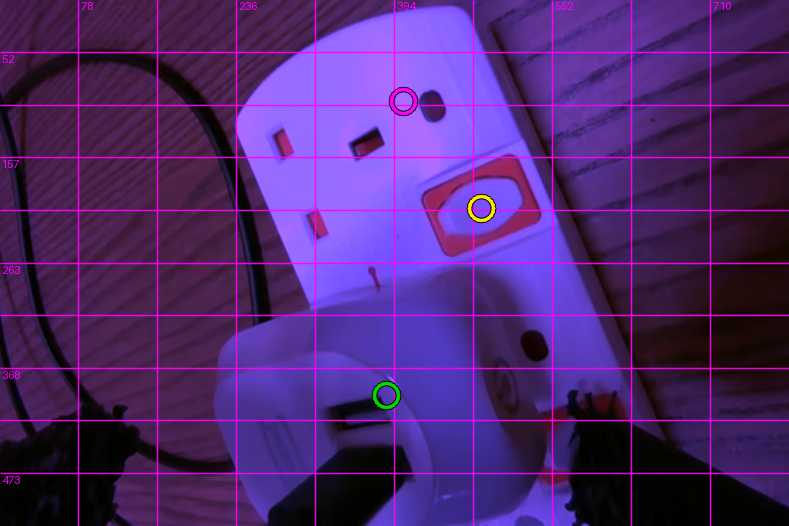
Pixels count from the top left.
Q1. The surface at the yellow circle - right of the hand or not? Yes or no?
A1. yes

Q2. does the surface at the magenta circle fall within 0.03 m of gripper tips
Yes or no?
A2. no

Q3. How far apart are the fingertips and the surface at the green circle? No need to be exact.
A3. 0.02 m

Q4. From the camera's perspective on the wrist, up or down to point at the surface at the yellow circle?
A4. up

